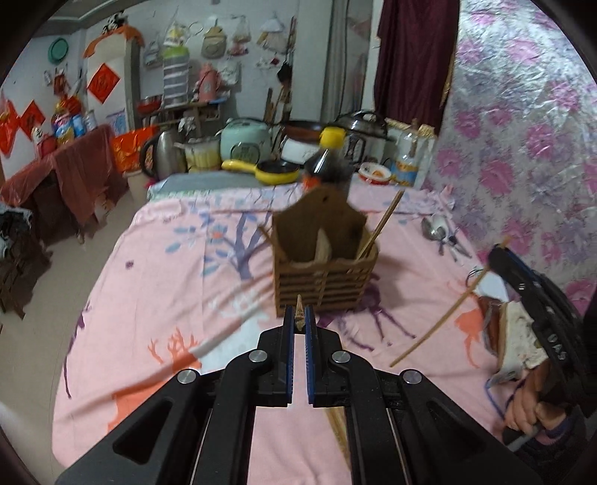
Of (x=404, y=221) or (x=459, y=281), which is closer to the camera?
(x=459, y=281)

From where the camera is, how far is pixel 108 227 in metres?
1.357

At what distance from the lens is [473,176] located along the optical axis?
0.538 metres

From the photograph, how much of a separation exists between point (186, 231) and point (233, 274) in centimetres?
20.3

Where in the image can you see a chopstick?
(384, 220)

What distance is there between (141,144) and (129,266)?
1.662 m

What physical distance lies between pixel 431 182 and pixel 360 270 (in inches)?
26.10

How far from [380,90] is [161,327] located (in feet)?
4.071

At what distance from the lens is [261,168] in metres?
0.754

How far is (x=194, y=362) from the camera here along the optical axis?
287 millimetres

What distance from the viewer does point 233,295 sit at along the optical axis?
0.385 m

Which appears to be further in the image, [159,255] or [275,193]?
[275,193]

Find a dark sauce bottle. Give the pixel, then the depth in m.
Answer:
[325, 164], 0.305 m

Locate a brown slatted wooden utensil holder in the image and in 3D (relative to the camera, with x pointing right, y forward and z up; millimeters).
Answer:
[324, 257], at (33, 309, -5)

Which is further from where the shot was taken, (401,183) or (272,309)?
(401,183)

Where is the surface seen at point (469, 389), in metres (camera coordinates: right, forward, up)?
(0.289, 0.256, -0.229)

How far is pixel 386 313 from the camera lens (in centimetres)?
37.9

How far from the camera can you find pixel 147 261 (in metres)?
0.426

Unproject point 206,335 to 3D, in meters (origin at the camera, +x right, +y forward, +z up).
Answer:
(-0.145, 0.321, -0.127)

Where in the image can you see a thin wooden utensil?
(299, 309)

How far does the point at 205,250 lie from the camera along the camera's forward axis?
1.529 ft

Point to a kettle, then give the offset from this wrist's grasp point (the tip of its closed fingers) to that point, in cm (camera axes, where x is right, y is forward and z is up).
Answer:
(164, 153), offset (-56.3, 64.0, 45.6)
